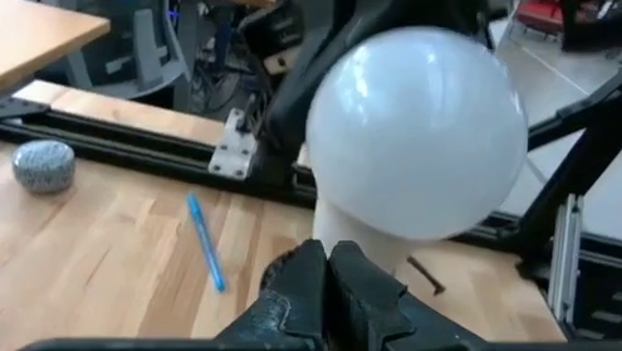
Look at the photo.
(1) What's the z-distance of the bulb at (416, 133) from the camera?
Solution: Around 10.8 cm.
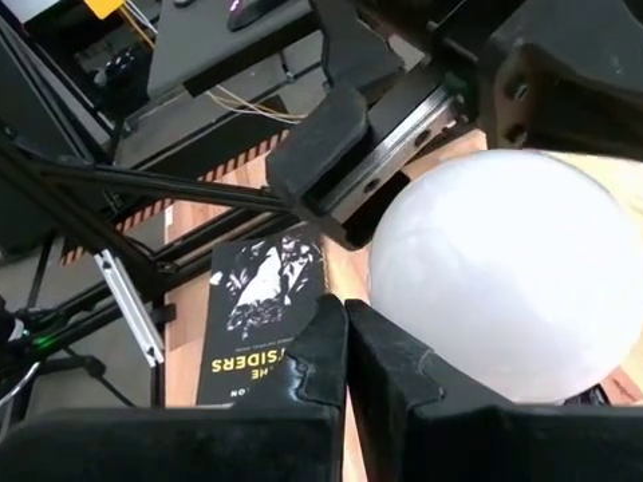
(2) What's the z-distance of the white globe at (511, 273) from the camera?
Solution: Around 9.7 cm.
